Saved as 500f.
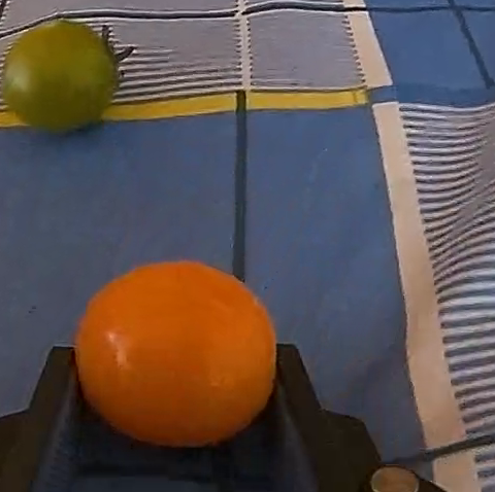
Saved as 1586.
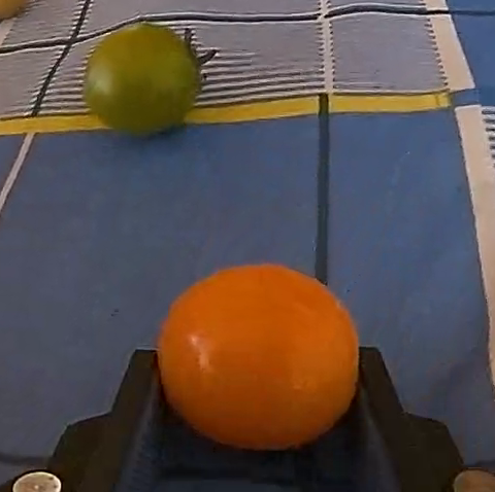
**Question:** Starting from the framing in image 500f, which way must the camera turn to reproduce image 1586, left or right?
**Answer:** Left

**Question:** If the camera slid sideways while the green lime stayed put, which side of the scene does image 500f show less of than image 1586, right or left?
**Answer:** Left

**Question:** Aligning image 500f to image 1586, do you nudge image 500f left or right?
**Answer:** Right

